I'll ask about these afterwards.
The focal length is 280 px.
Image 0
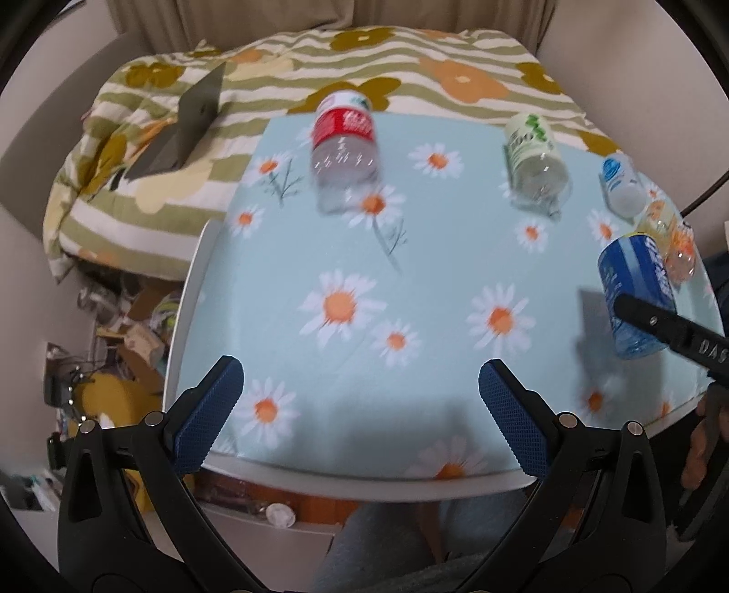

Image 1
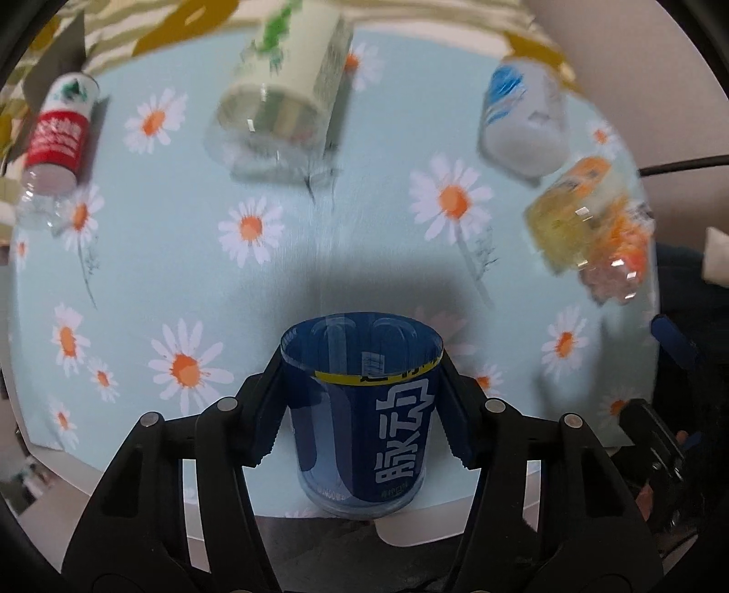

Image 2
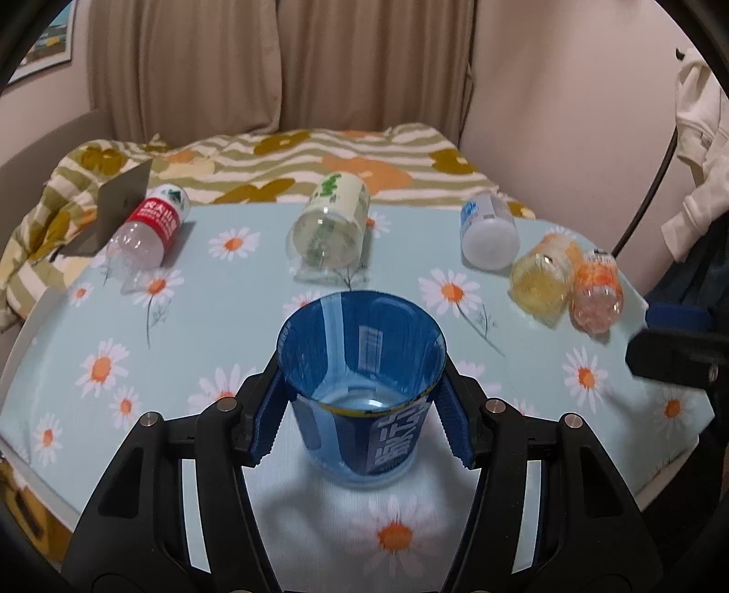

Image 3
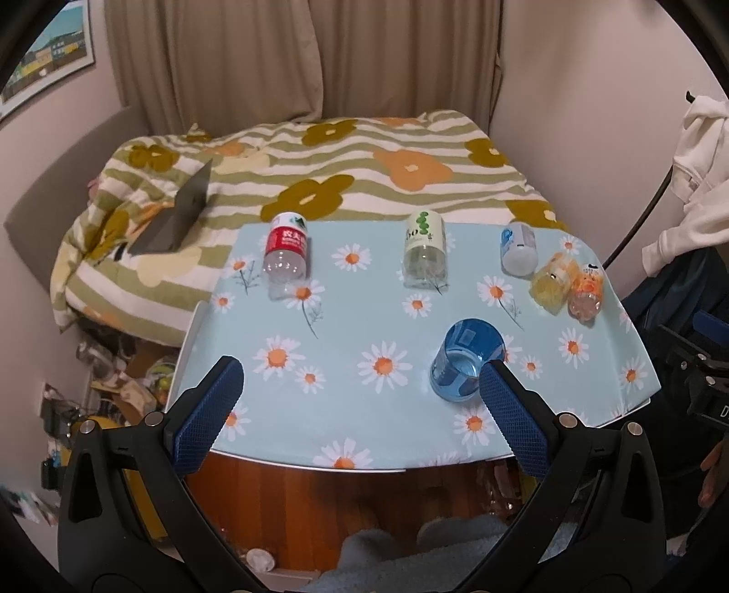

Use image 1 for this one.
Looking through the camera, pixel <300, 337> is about 11.3cm away.
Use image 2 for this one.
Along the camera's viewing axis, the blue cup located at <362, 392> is 13.6cm out.
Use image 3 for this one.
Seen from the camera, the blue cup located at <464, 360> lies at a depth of 27.0cm.
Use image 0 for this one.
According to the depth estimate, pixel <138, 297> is 74.2cm from the camera.
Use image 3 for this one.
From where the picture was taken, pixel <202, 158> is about 99.0cm away.
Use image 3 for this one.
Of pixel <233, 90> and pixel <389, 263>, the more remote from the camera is pixel <233, 90>.
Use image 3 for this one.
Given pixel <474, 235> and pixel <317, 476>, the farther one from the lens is pixel <317, 476>.
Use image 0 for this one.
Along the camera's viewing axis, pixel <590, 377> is 18.0cm out.
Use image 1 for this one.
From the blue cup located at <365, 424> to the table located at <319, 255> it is 10.2cm.
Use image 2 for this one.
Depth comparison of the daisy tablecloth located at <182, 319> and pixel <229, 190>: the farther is pixel <229, 190>.
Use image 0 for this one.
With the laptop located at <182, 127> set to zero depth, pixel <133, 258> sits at 9.2cm.
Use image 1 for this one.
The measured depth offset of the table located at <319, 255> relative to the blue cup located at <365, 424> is 7.9cm.
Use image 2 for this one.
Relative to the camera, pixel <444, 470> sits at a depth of 13.4cm.
